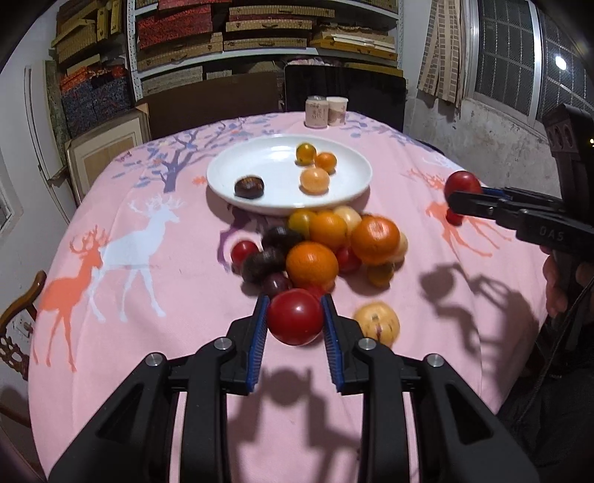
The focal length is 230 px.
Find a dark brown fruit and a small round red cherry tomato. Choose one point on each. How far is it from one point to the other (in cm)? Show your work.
Dark brown fruit: at (250, 187), depth ≈ 29.6 cm
Small round red cherry tomato: at (293, 317), depth ≈ 9.9 cm
Difference across the image ≈ 12.4 cm
Depth difference = 29.6 − 9.9 = 19.7 cm
Total distance = √(difference across the image² + depth difference²) = √(12.4² + 19.7²) = 23.3 cm
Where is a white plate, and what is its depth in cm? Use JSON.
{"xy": [269, 156], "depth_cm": 40.8}
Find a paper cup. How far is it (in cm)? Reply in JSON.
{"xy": [337, 104], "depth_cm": 55.9}
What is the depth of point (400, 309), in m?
0.193
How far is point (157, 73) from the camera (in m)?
0.876
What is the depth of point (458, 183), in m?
0.147
